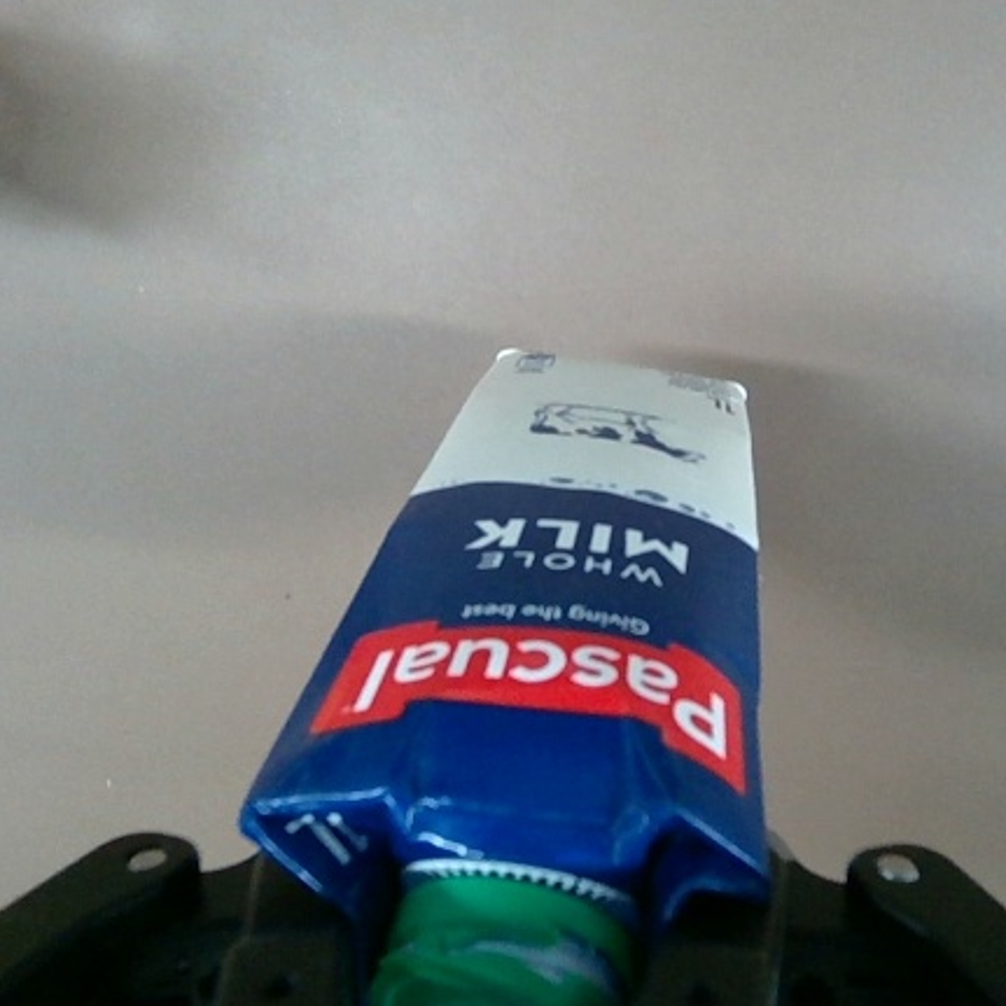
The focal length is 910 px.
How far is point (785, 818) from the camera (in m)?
0.471
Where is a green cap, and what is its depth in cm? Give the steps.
Position in the image: (486, 951)
Edges: (388, 948), (633, 948)
Size in the image = 633 − 388 = 245 px
Actual size ≈ 2.6 cm
Depth = focal length × actual size ÷ size in the image = 910 × 2.6 ÷ 245 = 9.7 cm
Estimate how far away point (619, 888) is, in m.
0.095
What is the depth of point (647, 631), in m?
0.116
